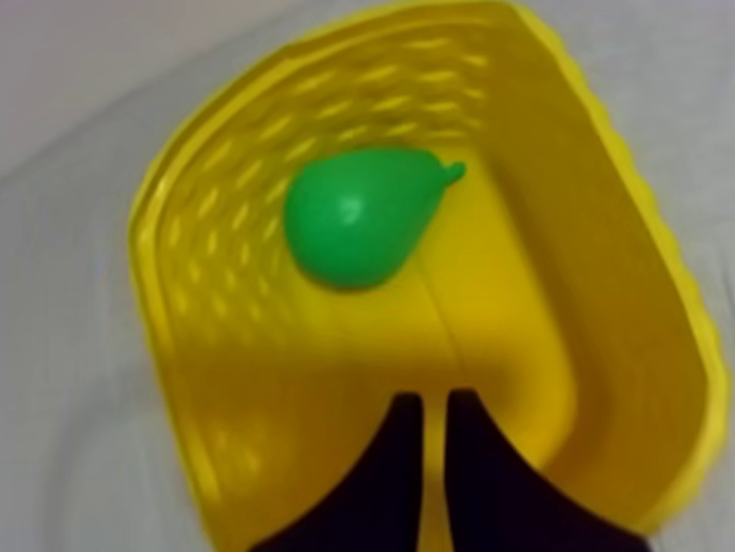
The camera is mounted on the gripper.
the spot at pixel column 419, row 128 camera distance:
29 centimetres.
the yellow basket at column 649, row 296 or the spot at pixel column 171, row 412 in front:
The yellow basket at column 649, row 296.
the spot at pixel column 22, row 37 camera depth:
33 centimetres.
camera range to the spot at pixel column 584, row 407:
27 centimetres.
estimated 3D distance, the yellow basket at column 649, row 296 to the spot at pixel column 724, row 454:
13 centimetres.
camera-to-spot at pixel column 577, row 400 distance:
27 centimetres.
